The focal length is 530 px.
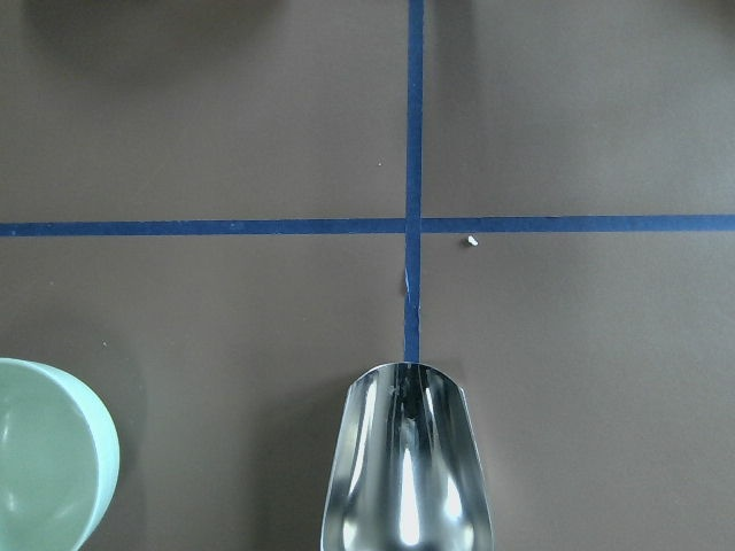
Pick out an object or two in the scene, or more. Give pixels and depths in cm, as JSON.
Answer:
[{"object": "shiny metal scoop", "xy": [407, 470], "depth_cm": 31.9}]

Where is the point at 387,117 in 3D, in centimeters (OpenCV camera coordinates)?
(1.3, -10.5, 35.6)

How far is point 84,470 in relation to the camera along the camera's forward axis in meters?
0.36

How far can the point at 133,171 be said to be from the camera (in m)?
0.37

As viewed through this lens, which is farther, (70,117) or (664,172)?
(70,117)

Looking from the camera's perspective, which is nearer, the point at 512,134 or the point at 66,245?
the point at 512,134

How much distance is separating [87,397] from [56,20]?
275 millimetres

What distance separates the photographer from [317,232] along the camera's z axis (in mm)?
356

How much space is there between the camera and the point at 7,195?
38.3 centimetres

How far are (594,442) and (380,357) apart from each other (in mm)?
142

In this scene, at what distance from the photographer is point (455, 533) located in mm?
308

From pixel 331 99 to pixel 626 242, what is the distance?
8.42 inches

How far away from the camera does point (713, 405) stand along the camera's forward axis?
32.3 cm

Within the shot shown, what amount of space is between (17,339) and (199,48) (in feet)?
0.80

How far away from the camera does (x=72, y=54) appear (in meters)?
0.38

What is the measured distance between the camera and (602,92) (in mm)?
341

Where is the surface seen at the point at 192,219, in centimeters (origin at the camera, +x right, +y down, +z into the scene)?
(-12.2, -3.7, 36.7)
